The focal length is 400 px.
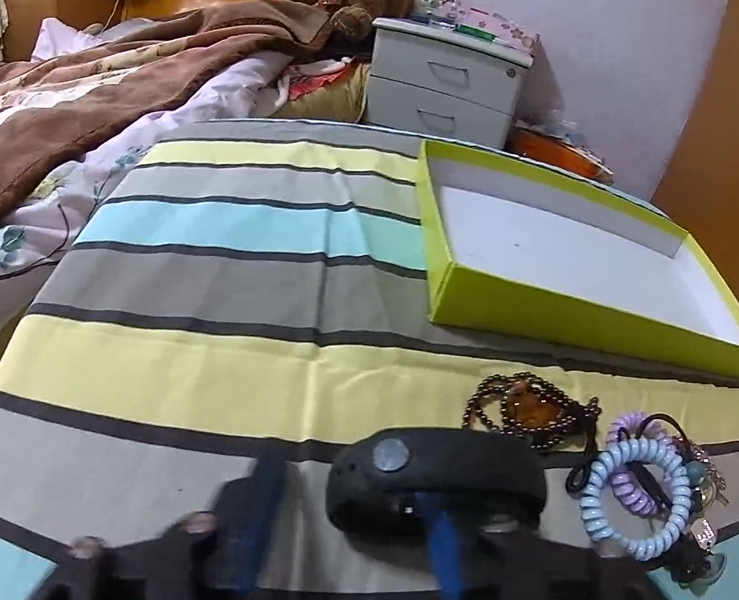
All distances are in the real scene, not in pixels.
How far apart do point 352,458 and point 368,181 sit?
21.6cm

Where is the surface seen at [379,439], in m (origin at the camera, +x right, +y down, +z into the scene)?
(0.002, 0.030, 0.082)

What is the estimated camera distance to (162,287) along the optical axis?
167 millimetres

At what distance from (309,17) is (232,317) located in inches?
43.88

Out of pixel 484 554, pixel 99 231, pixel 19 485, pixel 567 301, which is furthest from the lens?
pixel 99 231

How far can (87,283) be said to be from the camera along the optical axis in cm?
16.2

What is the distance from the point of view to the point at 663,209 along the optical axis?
41.09 inches

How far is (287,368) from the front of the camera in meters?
0.148

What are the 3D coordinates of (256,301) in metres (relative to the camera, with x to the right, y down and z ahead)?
(-0.050, 0.000, 0.170)

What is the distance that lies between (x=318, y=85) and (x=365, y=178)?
0.723 m

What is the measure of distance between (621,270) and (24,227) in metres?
0.547

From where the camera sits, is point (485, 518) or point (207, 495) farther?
point (207, 495)

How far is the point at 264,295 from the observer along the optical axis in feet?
0.571

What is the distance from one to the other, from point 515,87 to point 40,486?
104.8cm

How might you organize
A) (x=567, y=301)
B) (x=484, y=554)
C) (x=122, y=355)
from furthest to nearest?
(x=567, y=301) → (x=122, y=355) → (x=484, y=554)

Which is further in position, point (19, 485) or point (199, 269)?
point (199, 269)

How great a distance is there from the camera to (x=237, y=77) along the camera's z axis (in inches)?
23.28

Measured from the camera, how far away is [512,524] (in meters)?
0.075

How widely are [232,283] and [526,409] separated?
141 mm

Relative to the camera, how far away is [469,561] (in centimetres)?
6.5

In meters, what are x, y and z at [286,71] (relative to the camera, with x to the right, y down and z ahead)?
(-0.182, -0.537, 0.794)

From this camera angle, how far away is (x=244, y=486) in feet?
0.283

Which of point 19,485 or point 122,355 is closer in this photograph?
point 19,485
